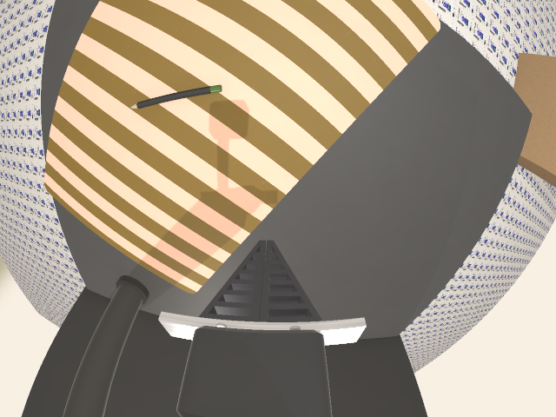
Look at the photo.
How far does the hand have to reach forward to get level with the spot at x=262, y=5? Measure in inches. 6.8 inches
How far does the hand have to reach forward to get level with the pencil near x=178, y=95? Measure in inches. 6.2 inches
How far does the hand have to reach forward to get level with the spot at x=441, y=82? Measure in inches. 7.0 inches
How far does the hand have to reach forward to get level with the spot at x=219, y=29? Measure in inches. 6.7 inches
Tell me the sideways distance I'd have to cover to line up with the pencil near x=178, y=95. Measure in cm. left by 12.2 centimetres
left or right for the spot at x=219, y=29 left
